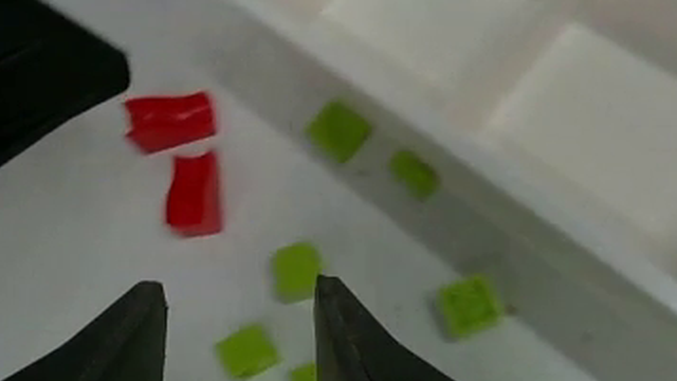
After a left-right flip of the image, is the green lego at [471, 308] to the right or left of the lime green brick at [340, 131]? left
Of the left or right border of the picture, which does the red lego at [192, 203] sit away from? right
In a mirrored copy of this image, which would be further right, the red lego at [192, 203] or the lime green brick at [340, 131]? the red lego
